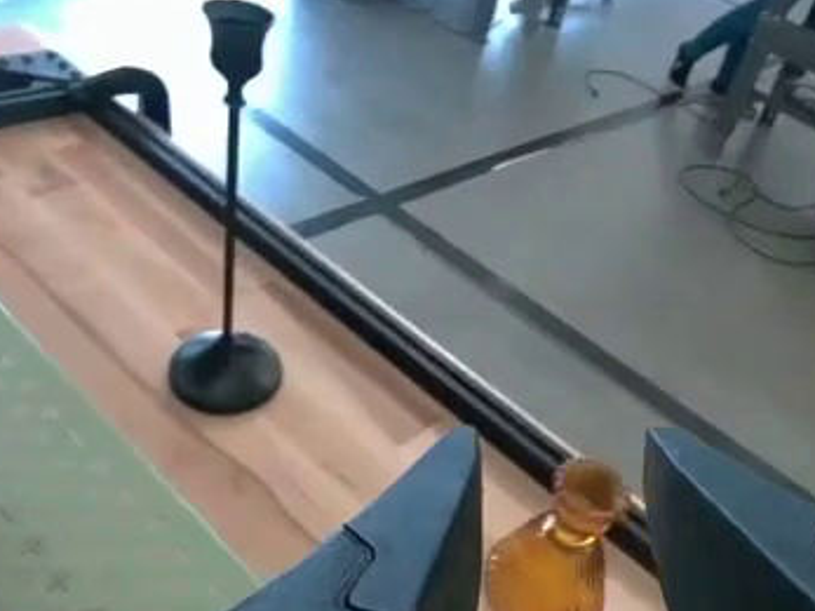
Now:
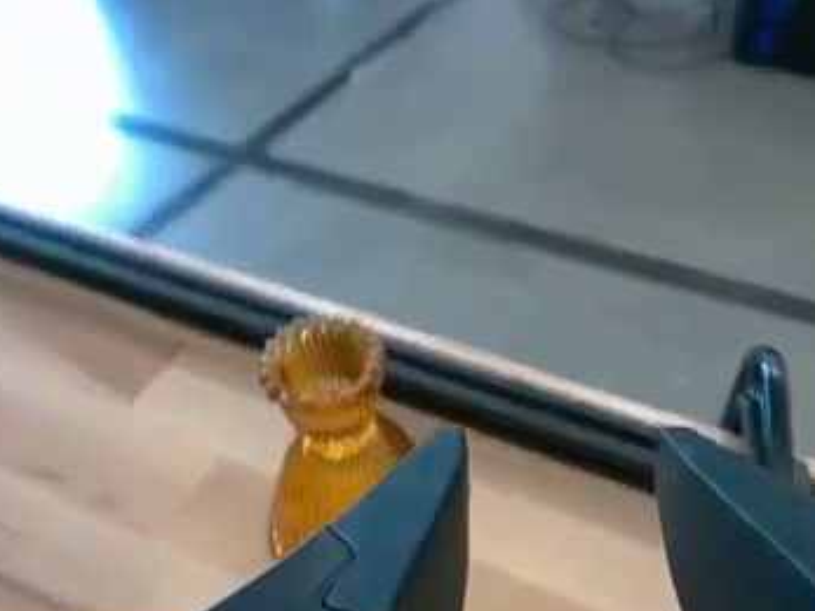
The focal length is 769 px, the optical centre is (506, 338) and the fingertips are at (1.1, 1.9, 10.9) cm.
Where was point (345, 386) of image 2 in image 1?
[596, 509]
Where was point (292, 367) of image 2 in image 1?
[571, 482]
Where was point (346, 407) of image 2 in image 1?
[591, 520]
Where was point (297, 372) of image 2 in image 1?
[572, 485]
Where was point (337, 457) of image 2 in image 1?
[570, 545]
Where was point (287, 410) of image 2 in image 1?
[557, 502]
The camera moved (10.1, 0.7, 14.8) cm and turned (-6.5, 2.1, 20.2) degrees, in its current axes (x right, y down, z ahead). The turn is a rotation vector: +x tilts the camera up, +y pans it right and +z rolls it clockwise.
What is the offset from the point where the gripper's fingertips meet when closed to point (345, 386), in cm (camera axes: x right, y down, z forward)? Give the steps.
Match in image 1: (596, 509)
Lens distortion: small
Without the rotation = (596, 509) rotated by (6.5, -2.1, -20.2) degrees = (604, 385)
Shift in x = 604 − 345 = 259 px
Pixels from centre = 604 − 506 = 98 px
Depth = (focal length × move right − pixels from centre × move ahead) ÷ shift = (769 × 10.1 − 98 × 14.8) ÷ 259 = (7766.9 − 1450.4) ÷ 259 = 6316.5 ÷ 259 = 24.4 cm
Right of the camera = (x − centre x) × depth ÷ focal length = (345 − 506) × 24.4 ÷ 769 = -5.1 cm
Down from the camera = (y − centre y) × depth ÷ focal length = (386 − 338) × 24.4 ÷ 769 = 1.5 cm
Offset = (right, down, depth) − fingertips = (-5.1, 1.5, 24.4) − (1.1, 1.9, 10.9) = (-6.2, -0.4, 13.5) cm
Between the fingers? no
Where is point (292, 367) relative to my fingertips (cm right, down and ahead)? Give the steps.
Match in image 1: (571, 482)
Lens distortion: small
Without the rotation = (571, 482) rotated by (6.5, -2.1, -20.2) degrees = (572, 369)
Shift in x = 572 − 292 = 280 px
Pixels from centre = 572 − 506 = 66 px
Depth = (focal length × move right − pixels from centre × move ahead) ÷ shift = (769 × 10.1 − 66 × 14.8) ÷ 280 = (7766.9 − 976.8) ÷ 280 = 6790.1 ÷ 280 = 24.3 cm
Right of the camera = (x − centre x) × depth ÷ focal length = (292 − 506) × 24.3 ÷ 769 = -6.8 cm
Down from the camera = (y − centre y) × depth ÷ focal length = (367 − 338) × 24.3 ÷ 769 = 0.9 cm
Offset = (right, down, depth) − fingertips = (-6.8, 0.9, 24.3) − (1.1, 1.9, 10.9) = (-7.9, -1.0, 13.4) cm
Between the fingers? no
